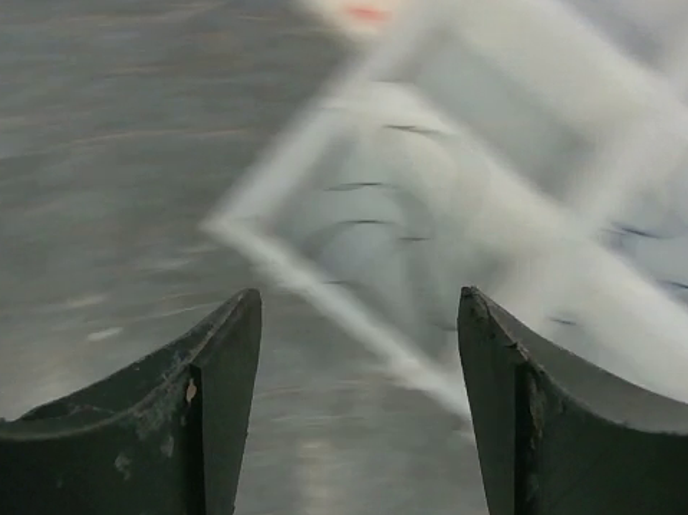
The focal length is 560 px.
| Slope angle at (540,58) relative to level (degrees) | 85° |
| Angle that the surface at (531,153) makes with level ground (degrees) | 1° |
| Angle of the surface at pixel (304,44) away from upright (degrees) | 90° |
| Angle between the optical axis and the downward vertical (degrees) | 13° |
